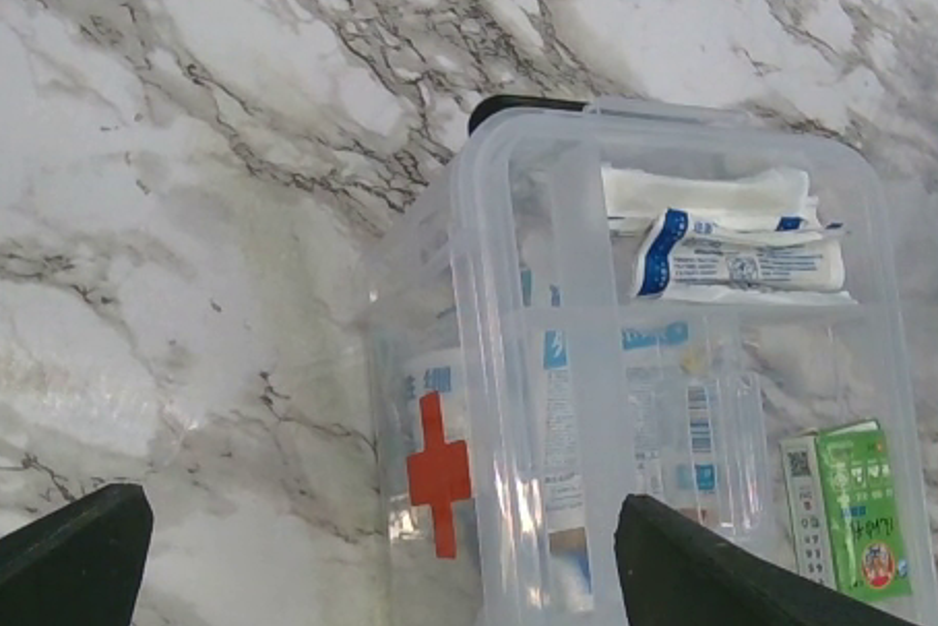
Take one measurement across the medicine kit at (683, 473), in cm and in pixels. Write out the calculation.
Actual size ≈ 19.7 cm
Edge pixels: (381, 492), (918, 460)
Size in the image = √((918 - 381)² + (492 - 460)²) = 538 px
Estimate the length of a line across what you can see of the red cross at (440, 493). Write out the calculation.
Actual size ≈ 5.8 cm
Edge pixels: (429, 393), (448, 559)
Size in the image = √((448 - 429)² + (559 - 393)²) = 167 px
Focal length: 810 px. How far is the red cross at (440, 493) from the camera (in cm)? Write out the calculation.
Distance = focal length × actual size / size in the image = 810 × 5.8 / 167 = 28.1 cm
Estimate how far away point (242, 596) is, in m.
0.313
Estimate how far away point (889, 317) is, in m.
0.279
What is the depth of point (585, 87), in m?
0.397
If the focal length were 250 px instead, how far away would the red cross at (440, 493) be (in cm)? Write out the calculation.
Distance = focal length × actual size / size in the image = 250 × 5.8 / 167 = 8.7 cm
